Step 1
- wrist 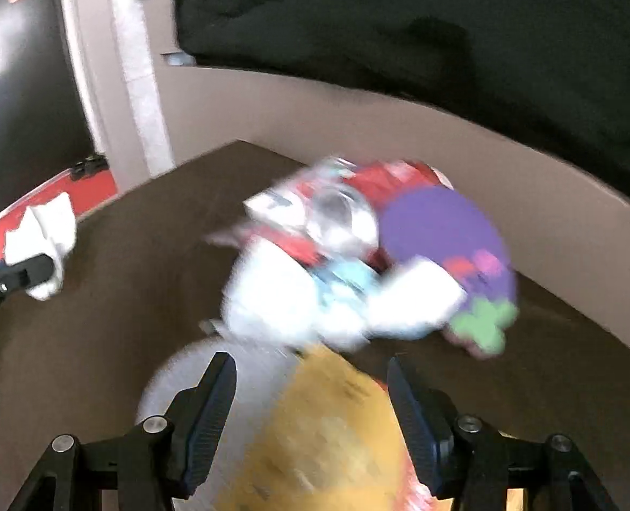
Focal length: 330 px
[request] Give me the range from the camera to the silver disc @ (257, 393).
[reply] 0.151 m
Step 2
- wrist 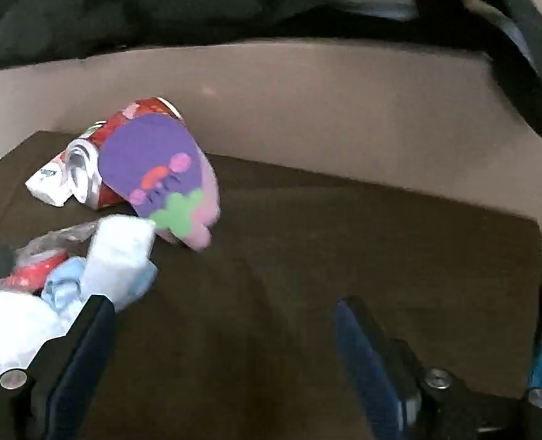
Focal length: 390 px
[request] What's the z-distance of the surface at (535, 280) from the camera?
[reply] 0.187 m
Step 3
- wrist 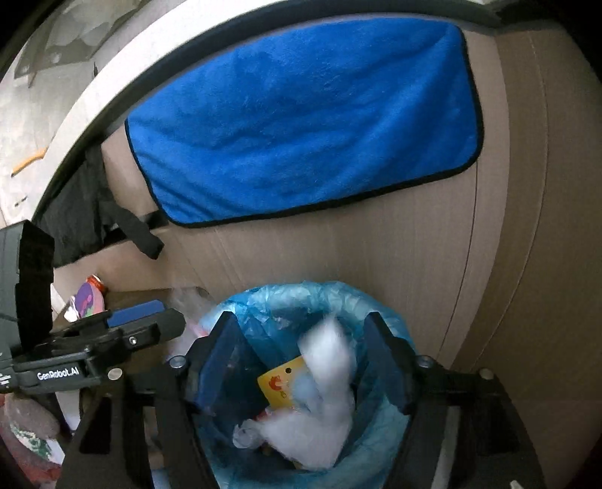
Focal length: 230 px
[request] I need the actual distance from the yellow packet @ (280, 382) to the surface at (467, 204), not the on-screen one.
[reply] 0.298 m
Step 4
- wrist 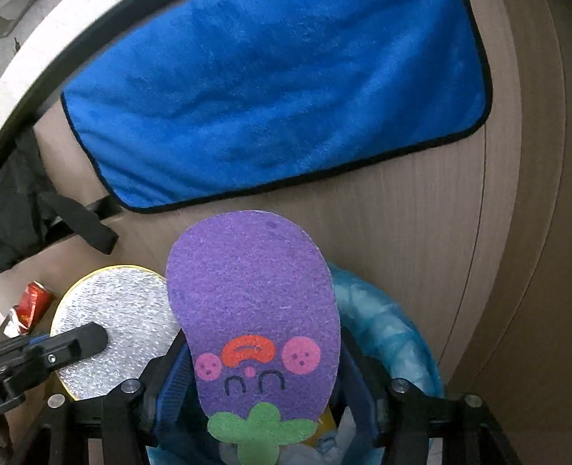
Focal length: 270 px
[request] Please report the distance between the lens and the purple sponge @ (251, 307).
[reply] 0.095 m
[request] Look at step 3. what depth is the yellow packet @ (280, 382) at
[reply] 0.257 m
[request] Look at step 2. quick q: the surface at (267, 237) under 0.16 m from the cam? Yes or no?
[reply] no
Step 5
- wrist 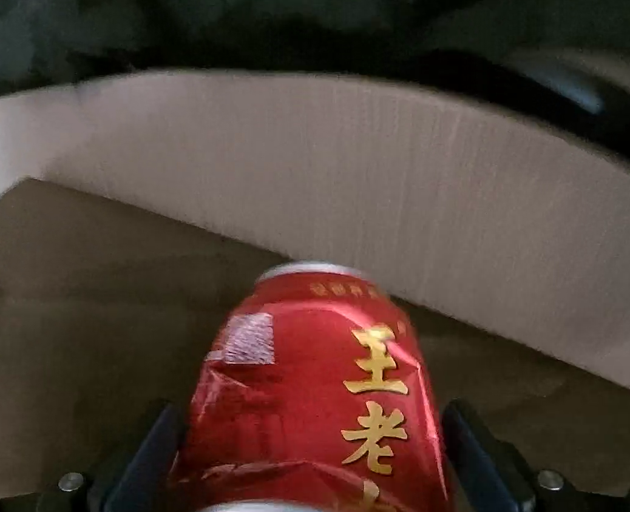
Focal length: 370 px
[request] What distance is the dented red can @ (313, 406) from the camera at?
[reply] 0.083 m
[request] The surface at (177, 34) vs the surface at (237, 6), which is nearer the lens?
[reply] the surface at (237, 6)
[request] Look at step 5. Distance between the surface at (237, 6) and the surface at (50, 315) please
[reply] 0.185 m
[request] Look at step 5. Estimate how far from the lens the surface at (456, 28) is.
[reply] 0.099 m
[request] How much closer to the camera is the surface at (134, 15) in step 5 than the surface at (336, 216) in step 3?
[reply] 0.089 m
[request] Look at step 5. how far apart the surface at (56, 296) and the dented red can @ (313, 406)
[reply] 0.186 m
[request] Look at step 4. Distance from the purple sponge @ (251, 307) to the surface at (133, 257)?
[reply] 0.260 m
